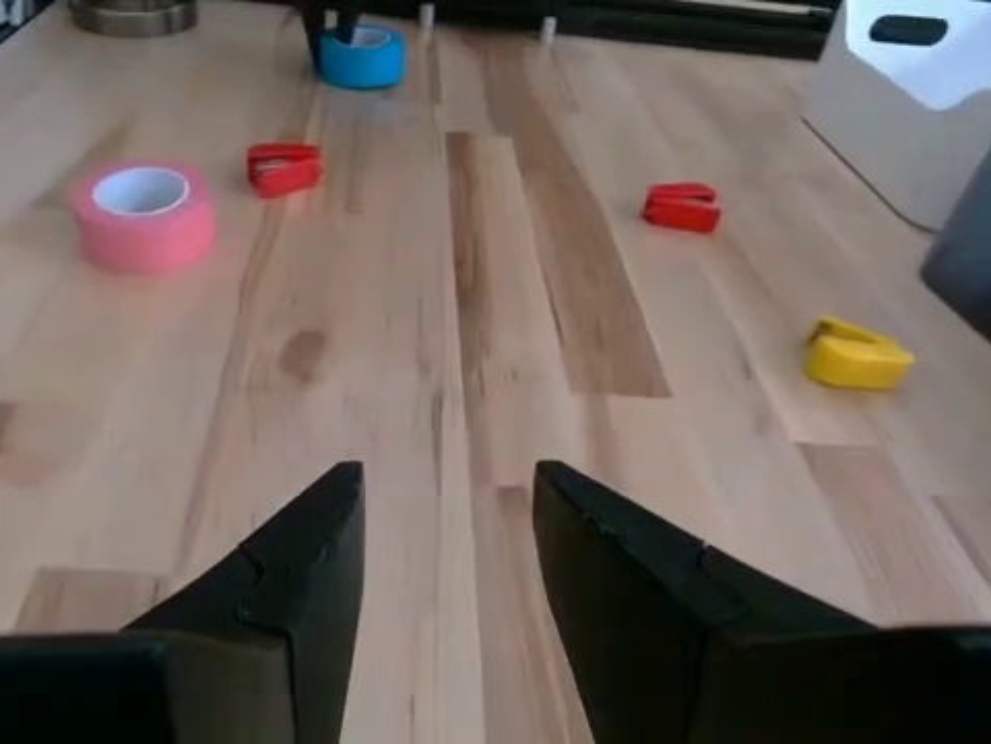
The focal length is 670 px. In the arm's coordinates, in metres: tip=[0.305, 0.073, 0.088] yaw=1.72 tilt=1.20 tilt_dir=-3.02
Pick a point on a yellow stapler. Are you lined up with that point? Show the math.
Yellow stapler: pixel (861, 360)
Going straight down, the gripper lands at: (417, 726)
Error right in the image ~ 0.192 m
Error up in the image ~ 0.144 m
Image right, in the arm's axes = (cos(yaw), sin(yaw)) = (cos(1.72), sin(1.72)) = (-0.149, 0.989)
Image up, in the arm's axes = (-sin(yaw), cos(yaw)) = (-0.989, -0.149)
Move = error right * image right + error up * image up = 0.192 * (-0.149, 0.989) + 0.144 * (-0.989, -0.149) = (-0.171, 0.168) m
New position = tip + move = (0.305, 0.073) + (-0.171, 0.168) = (0.134, 0.241) m
Length of the move = sqrt((-0.171)**2 + 0.168**2) = 0.240 m
Lined up (within 0.02 m)? 0.240 >= 0.02, so no
